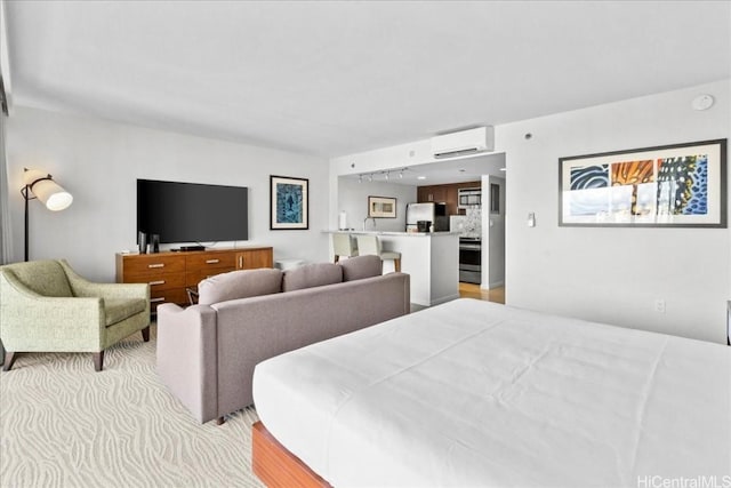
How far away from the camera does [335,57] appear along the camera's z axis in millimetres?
2689

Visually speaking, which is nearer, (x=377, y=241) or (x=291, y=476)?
(x=291, y=476)

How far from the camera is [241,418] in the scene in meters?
2.20

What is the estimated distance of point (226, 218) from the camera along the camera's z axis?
5395 millimetres

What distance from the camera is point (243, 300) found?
7.39 ft

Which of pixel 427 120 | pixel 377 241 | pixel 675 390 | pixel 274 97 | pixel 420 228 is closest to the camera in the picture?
pixel 675 390

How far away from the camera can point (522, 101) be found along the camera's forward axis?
3.62 metres

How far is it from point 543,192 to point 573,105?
3.07 feet

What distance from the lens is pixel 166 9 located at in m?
2.09

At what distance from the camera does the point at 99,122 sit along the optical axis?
4.35 metres

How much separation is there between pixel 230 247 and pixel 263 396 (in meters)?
4.36

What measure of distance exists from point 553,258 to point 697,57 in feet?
6.98

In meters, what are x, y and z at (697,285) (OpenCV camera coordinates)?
(2.97, 0.37, 3.30)

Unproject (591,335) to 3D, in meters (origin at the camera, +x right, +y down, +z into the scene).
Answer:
(1.15, 0.47, 1.88)

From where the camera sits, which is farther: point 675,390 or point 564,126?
point 564,126

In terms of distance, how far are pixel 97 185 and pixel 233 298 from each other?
327cm

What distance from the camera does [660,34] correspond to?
93.0 inches

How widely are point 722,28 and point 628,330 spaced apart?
2.00 m

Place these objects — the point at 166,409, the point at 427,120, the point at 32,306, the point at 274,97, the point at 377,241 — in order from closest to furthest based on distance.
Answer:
the point at 166,409 → the point at 32,306 → the point at 274,97 → the point at 427,120 → the point at 377,241

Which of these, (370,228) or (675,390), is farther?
(370,228)

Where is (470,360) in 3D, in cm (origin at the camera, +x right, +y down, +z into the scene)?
(44, 50, 157)

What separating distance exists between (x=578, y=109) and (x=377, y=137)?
244 cm

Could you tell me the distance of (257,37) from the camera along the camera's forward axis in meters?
2.40
